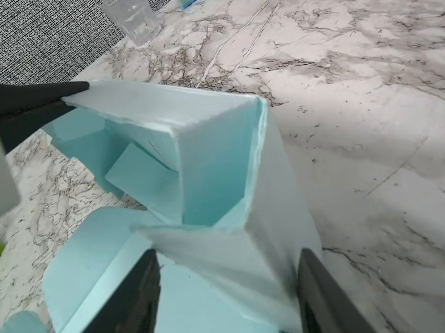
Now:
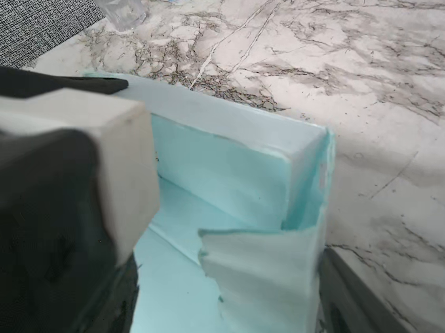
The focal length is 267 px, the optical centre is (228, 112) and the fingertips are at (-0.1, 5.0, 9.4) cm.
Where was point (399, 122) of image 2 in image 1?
[407, 105]
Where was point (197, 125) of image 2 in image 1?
[114, 111]
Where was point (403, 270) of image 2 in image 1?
[402, 277]
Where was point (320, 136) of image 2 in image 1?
[244, 106]
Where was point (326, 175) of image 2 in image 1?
[256, 154]
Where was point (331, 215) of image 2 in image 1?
[319, 213]
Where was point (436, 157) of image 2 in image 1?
out of view
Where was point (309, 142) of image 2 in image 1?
[220, 113]
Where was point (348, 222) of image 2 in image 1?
[340, 222]
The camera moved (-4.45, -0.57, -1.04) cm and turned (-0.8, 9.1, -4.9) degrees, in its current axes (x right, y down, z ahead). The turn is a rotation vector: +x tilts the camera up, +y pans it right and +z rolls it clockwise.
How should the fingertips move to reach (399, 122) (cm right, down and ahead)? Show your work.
In image 1: (407, 105)
Lens distortion: small
Corrected for the turn = (407, 105) rotated by (0.8, -9.1, 4.9) degrees = (351, 114)
Disparity in x = 351 - 399 = -48 px
Pixels from centre = 351 - 228 = 123 px
Depth = (focal length × move right - pixels from centre × move ahead) / disparity = (267 × (-4.45) - 123 × (-1.04)) / (-48) = (-1188.15 - (-127.92)) / (-48) = -1060.23 / (-48) = 22.1 cm
Right of the camera = (x - centre x) × depth / focal length = (399 - 228) × 22.1 / 267 = 14.2 cm
Down from the camera = (y - centre y) × depth / focal length = (122 - 112) × 22.1 / 267 = 0.8 cm
From the fingertips = (right, down, depth) - fingertips = (14.2, 0.8, 22.1) - (-0.1, 5.0, 9.4) = (14.3, -4.2, 12.7) cm
Would the fingertips close on that exact spot? no
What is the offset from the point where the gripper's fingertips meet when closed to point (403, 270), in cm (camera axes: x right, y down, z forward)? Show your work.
In image 1: (402, 277)
Lens distortion: small
Corrected for the turn = (402, 277) rotated by (0.8, -9.1, 4.9) degrees = (333, 270)
Disparity in x = 333 - 403 = -70 px
Pixels from centre = 333 - 228 = 105 px
Depth = (focal length × move right - pixels from centre × move ahead) / disparity = (267 × (-4.45) - 105 × (-1.04)) / (-70) = (-1188.15 - (-109.2)) / (-70) = -1078.95 / (-70) = 15.4 cm
Right of the camera ≈ 10.1 cm
Down from the camera ≈ 8.6 cm
From the fingertips = (right, down, depth) - fingertips = (10.1, 8.6, 15.4) - (-0.1, 5.0, 9.4) = (10.2, 3.6, 6.0) cm
Would the fingertips close on that exact spot? no
